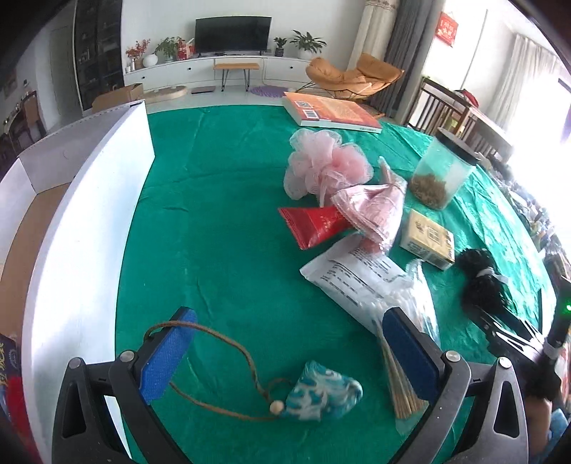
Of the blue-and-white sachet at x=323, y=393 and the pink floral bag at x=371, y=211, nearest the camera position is the blue-and-white sachet.
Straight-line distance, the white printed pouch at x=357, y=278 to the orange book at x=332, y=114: 36.9cm.
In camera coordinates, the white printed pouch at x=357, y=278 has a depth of 18.9cm.
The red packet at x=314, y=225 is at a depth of 18.6cm.
